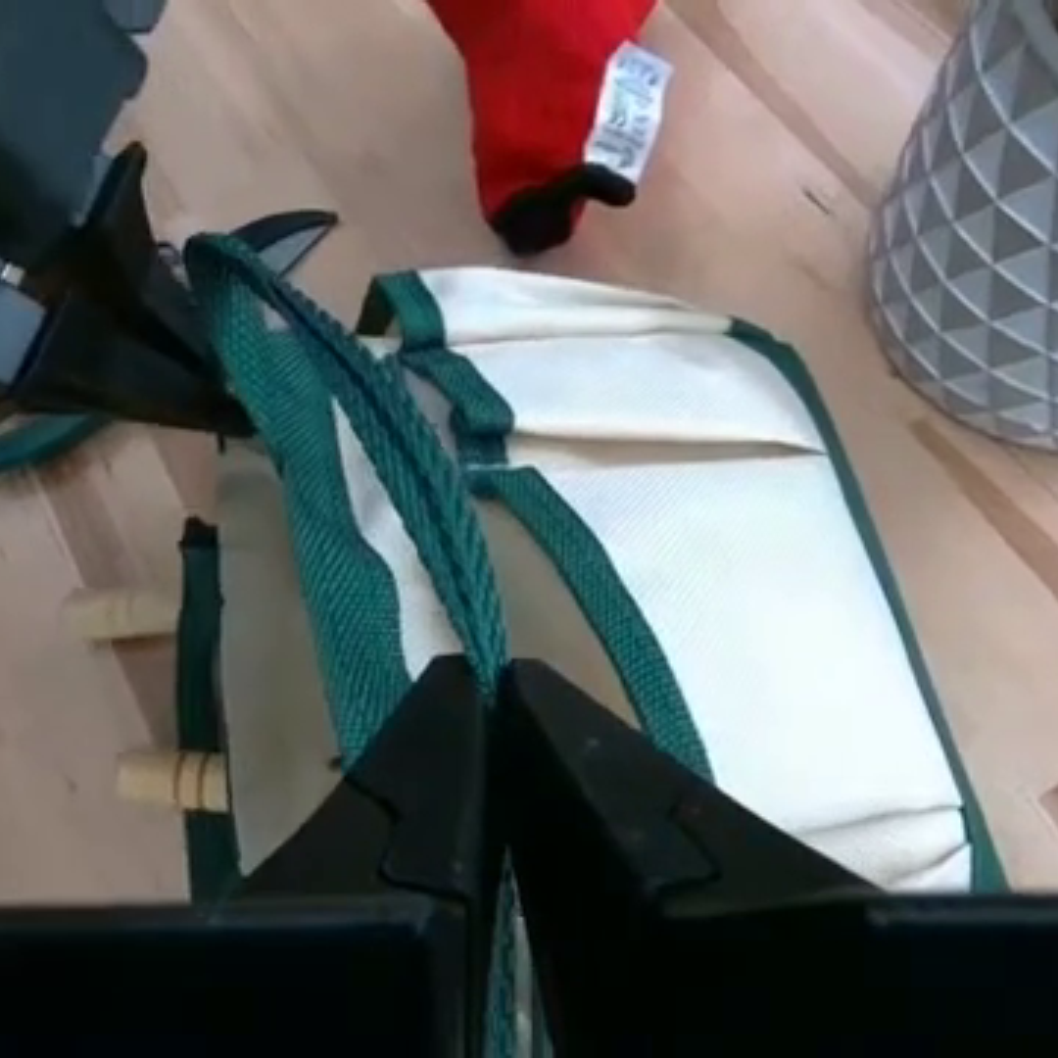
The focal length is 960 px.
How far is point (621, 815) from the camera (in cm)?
6.8
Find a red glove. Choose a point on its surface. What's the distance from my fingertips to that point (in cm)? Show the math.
Where the fingertips would meet: pixel (505, 693), depth ~ 10.9 cm
Red glove: pixel (565, 86), depth ~ 31.2 cm
Forward = object depth - fingertip depth = 31.2 - 10.9 = 20.3 cm
Right of the fingertips ~ 4.0 cm
Down from the fingertips ~ -16.4 cm
Straight-line distance = sqrt(forward**2 + right**2 + down**2) = sqrt(20.3**2 + 4.0**2 + (-16.4)**2) = 26.4 cm
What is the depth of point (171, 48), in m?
0.43
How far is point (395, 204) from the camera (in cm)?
38.0
